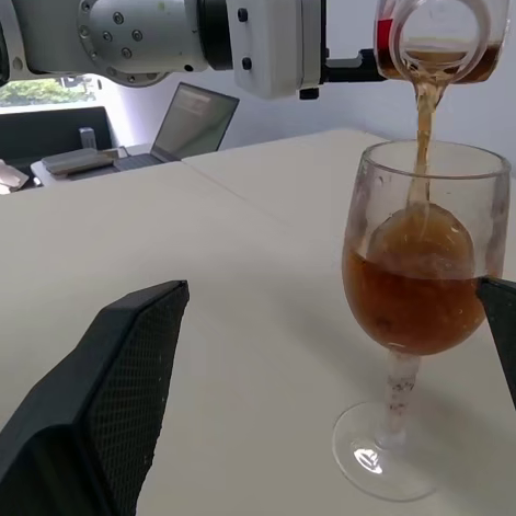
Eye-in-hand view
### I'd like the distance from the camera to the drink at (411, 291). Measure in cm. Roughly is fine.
17 centimetres

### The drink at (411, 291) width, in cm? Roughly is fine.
6 centimetres

